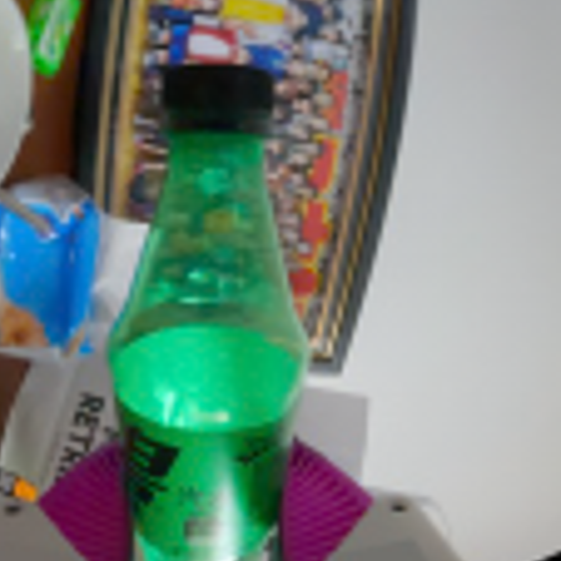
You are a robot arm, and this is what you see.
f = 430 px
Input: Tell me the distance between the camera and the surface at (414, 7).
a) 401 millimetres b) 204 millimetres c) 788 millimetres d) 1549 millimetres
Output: a
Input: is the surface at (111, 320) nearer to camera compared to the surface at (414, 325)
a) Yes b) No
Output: a
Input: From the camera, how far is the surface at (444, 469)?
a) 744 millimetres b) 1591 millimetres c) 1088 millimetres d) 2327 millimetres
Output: a
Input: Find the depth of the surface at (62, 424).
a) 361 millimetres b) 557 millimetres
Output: a
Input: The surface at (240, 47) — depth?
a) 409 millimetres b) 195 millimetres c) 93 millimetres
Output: a
